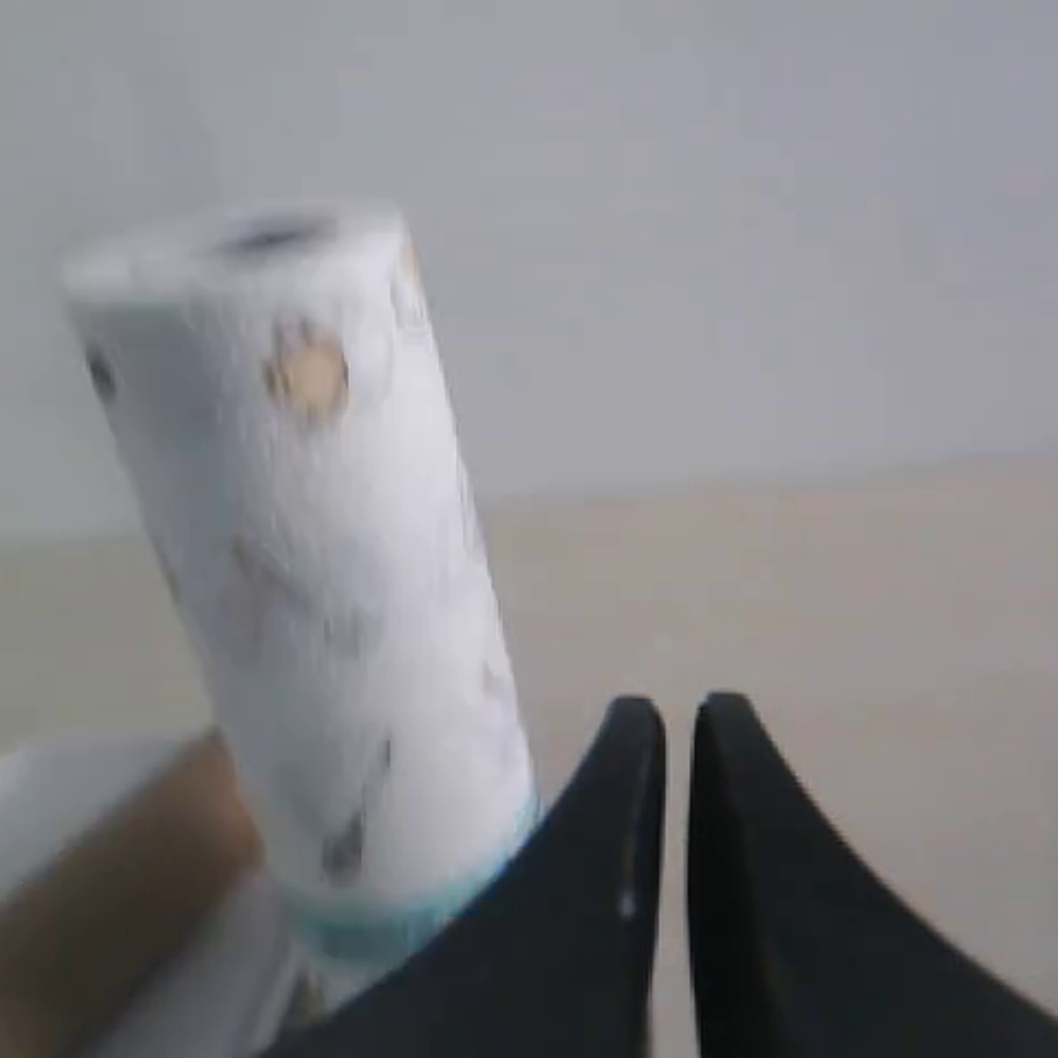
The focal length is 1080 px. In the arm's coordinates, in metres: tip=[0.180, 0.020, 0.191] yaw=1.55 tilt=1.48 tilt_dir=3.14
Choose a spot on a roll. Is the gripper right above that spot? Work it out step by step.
Roll: at (261, 353)
Where the gripper would land: below the picture
Gap right in the picture ≈ -0.092 m
Gap up in the picture ≈ 0.137 m
Picture right, in the arm's axes = (cos(yaw), sin(yaw)) = (cos(1.55), sin(1.55)) = (0.021, 1.000)
Picture up, in the arm's axes = (-sin(yaw), cos(yaw)) = (-1.000, 0.021)
Move = gap right * picture right + gap up * picture up = -0.092 * (0.021, 1.000) + 0.137 * (-1.000, 0.021) = (-0.139, -0.089) m
Target = tip + move = (0.180, 0.020) + (-0.139, -0.089) = (0.041, -0.069) m
Distance to move = sqrt((-0.139)^2 + (-0.089)^2) = 0.165 m
Lined up (within 0.02 m)? 0.165 >= 0.02, so no
